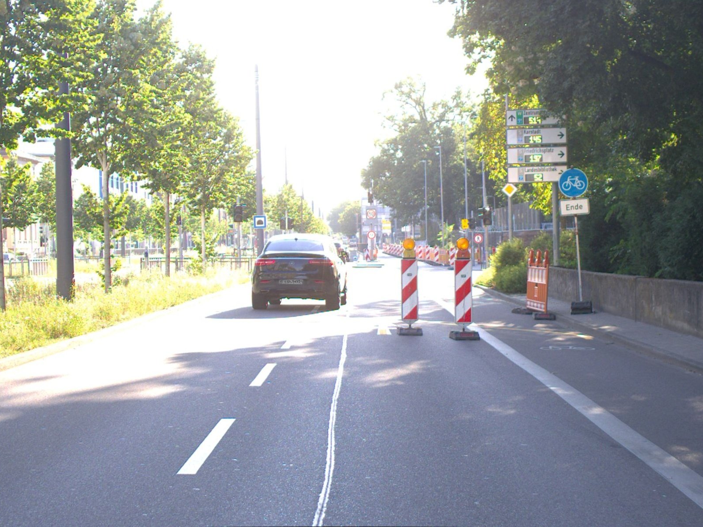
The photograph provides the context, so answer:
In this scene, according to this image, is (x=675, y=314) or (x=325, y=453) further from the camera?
(x=675, y=314)

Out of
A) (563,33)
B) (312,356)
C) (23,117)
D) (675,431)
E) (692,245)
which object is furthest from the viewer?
(692,245)

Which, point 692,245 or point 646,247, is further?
point 646,247

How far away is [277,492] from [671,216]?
21923 millimetres

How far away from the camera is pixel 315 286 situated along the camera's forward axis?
3299 cm

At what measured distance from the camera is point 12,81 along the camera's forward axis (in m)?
23.9

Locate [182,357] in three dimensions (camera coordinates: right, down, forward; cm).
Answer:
(-226, 126, 2021)

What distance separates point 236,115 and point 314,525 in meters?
36.1

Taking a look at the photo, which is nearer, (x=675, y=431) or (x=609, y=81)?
(x=675, y=431)

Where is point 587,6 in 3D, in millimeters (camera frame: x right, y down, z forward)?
(3978, -4300, 25429)

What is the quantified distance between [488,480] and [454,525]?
4.98 feet

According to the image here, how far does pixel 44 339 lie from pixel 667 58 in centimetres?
1604

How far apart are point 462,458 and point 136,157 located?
2440 cm

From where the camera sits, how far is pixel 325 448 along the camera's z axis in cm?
1140

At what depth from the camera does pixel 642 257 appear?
114 feet

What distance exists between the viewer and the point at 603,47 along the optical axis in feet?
85.3

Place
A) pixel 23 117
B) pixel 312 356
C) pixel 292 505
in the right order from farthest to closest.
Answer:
pixel 23 117 → pixel 312 356 → pixel 292 505

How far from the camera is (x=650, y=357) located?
2072 centimetres

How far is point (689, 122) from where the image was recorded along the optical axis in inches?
1199

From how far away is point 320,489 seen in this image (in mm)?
9524

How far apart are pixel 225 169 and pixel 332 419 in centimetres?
4038

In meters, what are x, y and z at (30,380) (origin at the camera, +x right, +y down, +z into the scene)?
(-3.59, 1.31, 16.76)

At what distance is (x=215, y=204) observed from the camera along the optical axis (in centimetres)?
5322
